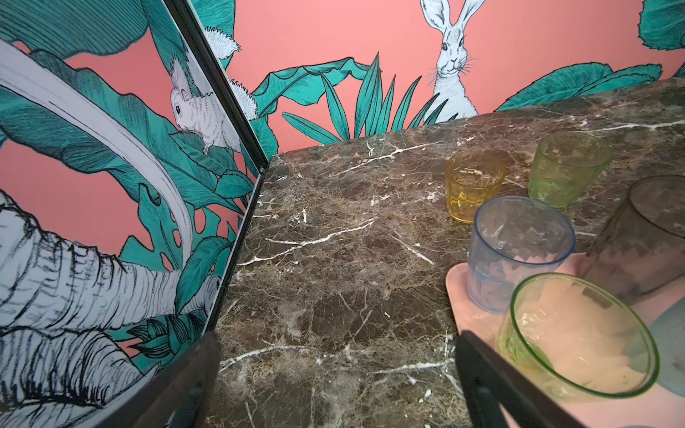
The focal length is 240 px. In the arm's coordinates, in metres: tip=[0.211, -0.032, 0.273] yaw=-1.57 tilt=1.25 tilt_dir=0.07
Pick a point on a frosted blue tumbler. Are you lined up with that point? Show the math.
Frosted blue tumbler: at (522, 234)
Spot straight below the gripper: (380, 421)
Gap right in the picture ≈ 0.186 m
Gap up in the picture ≈ 0.139 m
Picture right, in the arm's axes = (cos(yaw), sin(yaw)) = (cos(-1.57), sin(-1.57)) = (0.001, -1.000)
Picture up, in the arm's axes = (-sin(yaw), cos(yaw)) = (1.000, 0.001)
Move = gap right × picture right + gap up × picture up = 0.186 × (0.001, -1.000) + 0.139 × (1.000, 0.001) = (0.139, -0.186) m
New position = tip + move = (0.211, -0.032) + (0.139, -0.186) = (0.350, -0.218) m
Distance to move = √(0.139² + (-0.186)²) = 0.232 m
Lined up (within 0.02 m)? 0.232 ≥ 0.02, so no
